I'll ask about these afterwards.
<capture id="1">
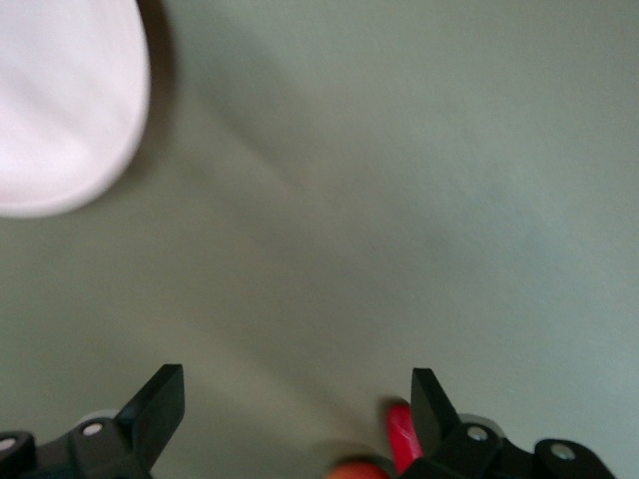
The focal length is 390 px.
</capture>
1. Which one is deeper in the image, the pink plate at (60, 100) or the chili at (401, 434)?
The chili lies farther out.
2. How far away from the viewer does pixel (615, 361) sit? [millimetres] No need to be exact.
That's 329 millimetres.
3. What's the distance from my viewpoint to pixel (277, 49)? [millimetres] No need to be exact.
Estimated at 220 millimetres.
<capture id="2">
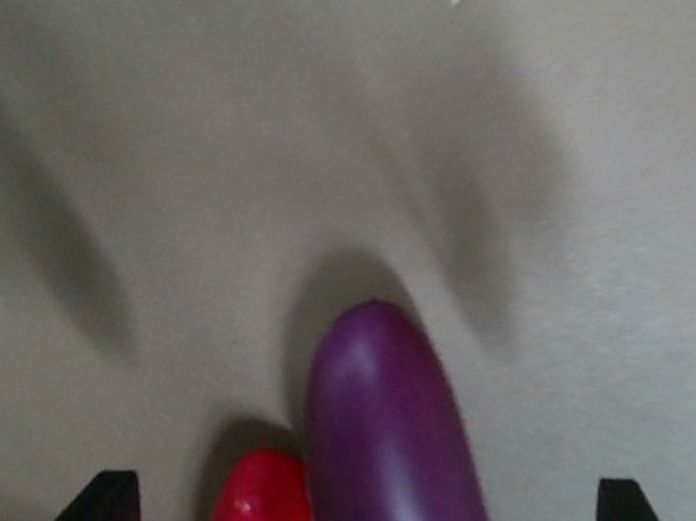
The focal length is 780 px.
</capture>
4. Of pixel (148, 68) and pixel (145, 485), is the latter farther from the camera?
yes
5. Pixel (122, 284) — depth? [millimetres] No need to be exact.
About 184 millimetres.
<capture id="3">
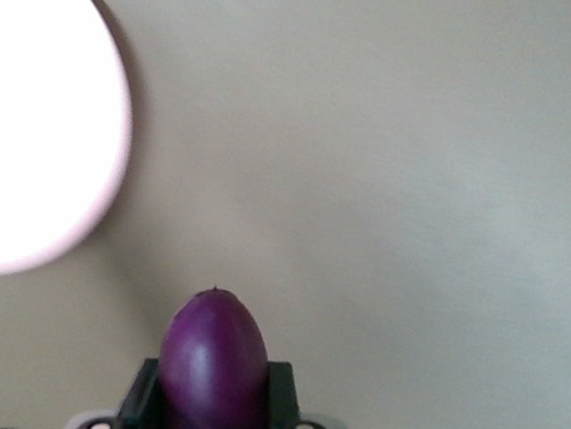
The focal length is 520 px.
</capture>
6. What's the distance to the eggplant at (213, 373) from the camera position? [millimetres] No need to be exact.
Its depth is about 143 millimetres.
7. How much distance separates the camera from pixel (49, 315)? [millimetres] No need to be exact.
337 millimetres.
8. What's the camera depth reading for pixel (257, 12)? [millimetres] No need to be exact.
287 millimetres from the camera.
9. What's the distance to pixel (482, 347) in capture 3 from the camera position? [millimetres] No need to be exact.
Estimated at 357 millimetres.
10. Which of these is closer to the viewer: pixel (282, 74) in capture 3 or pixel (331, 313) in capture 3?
Pixel (282, 74) in capture 3 is closer.
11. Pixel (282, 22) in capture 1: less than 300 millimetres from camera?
yes
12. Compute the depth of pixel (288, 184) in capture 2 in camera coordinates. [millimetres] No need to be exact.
174 millimetres from the camera.
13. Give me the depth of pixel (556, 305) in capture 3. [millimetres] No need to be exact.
The camera is 350 millimetres from pixel (556, 305) in capture 3.
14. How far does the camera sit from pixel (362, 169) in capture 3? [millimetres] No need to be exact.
Maybe 316 millimetres.
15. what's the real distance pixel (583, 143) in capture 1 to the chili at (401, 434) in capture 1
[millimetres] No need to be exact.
roughly 267 millimetres
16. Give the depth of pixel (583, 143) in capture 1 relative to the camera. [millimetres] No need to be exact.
Looks like 244 millimetres.
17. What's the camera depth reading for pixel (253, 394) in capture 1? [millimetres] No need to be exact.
347 millimetres.
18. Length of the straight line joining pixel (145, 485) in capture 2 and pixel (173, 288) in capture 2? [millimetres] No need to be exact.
Somewhere around 56 millimetres.
